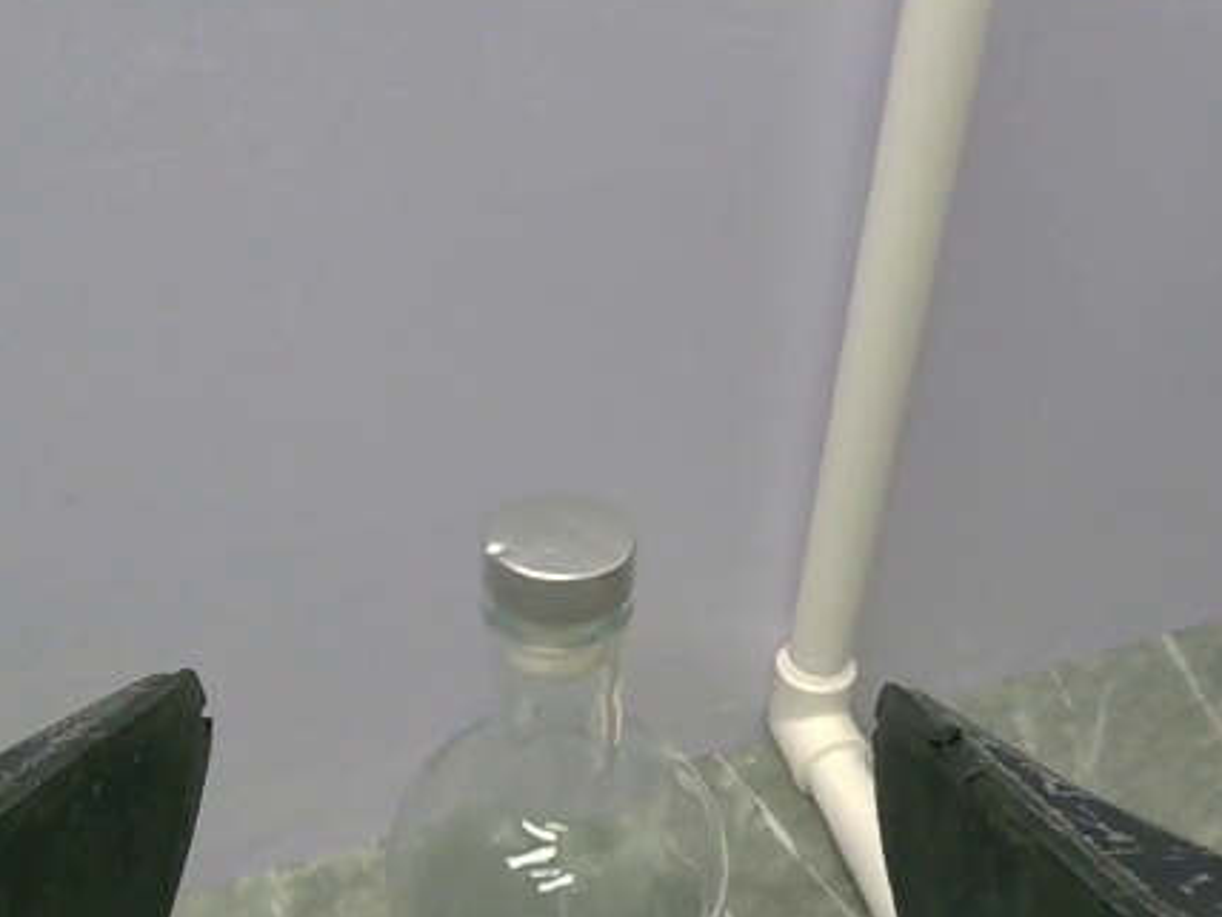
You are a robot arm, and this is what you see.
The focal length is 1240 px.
(1) Do you know how wide the silver cap is? (Unit: millimeters)
Solution: 31 mm.
(2) Depth to the silver cap, please. (Unit: millimeters)
Solution: 264 mm.
